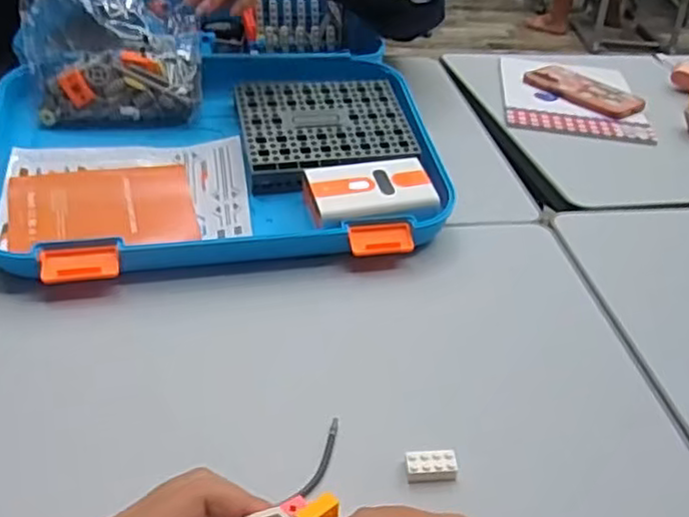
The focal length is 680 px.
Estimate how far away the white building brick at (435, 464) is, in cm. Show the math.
Edge pixels: (405, 467), (457, 464)
Real span ≈ 3.4 cm
Span in the image = √((457 - 405)² + (467 - 464)²) = 52 px
Depth = focal length · real span / span in the image = 680 · 3.4 / 52 = 44.5 cm
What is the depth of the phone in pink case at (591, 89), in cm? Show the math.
Edge pixels: (528, 71), (639, 114)
Real span ≈ 17.0 cm
Span in the image = √((639 - 528)² + (114 - 71)²) = 119 px
Depth = focal length · real span / span in the image = 680 · 17.0 / 119 = 97.1 cm
